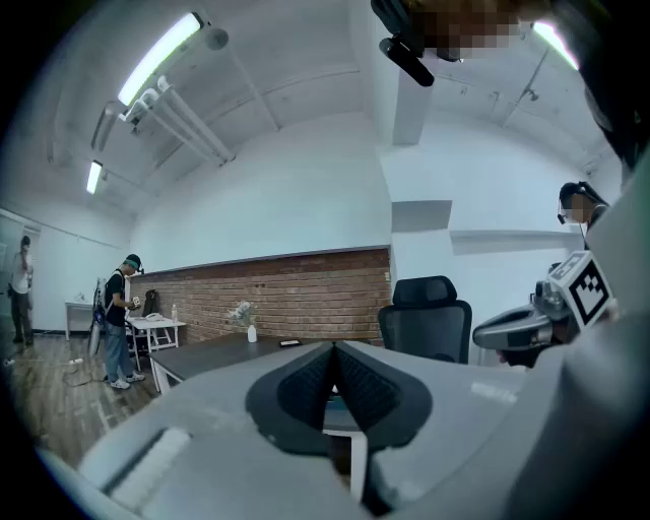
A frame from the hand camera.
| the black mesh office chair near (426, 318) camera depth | 0.727 metres |
